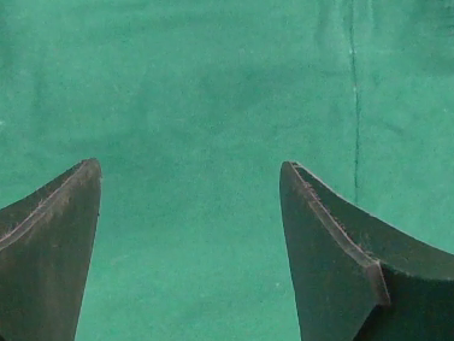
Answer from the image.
Q: What's the straight-line gap from fingertip to the dark green cloth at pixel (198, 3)?
A: 0.114 m
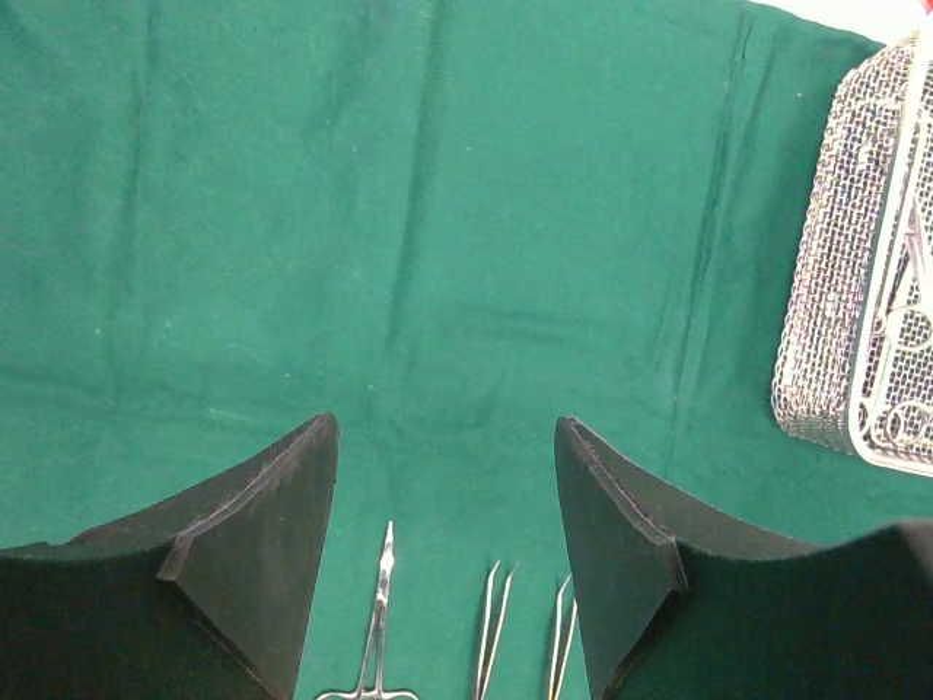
Q: What's the straight-line gap from fingertip to the scissors at pixel (381, 605)?
A: 0.208 m
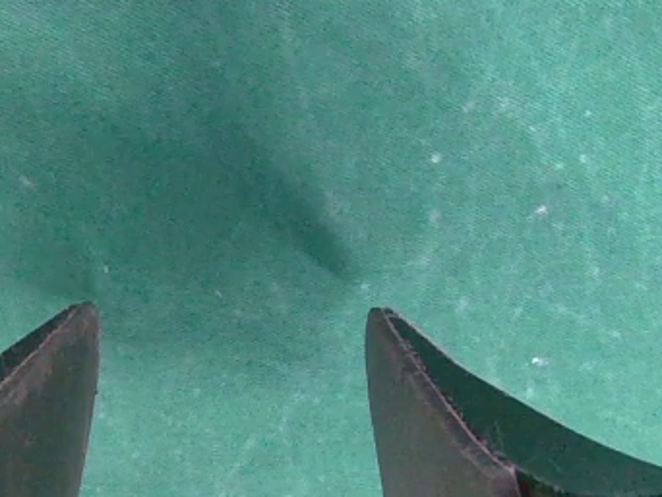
Q: What's the straight-line gap from fingertip to the dark green cloth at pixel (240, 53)?
A: 0.053 m
